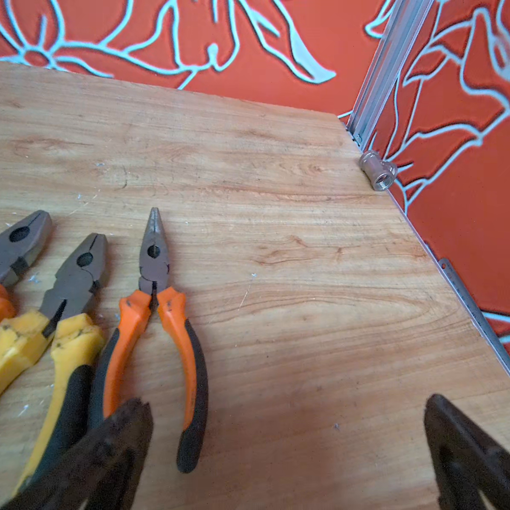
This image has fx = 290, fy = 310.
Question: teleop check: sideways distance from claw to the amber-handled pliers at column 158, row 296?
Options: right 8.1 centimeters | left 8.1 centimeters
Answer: left 8.1 centimeters

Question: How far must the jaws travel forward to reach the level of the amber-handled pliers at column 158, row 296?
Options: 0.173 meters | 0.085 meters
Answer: 0.085 meters

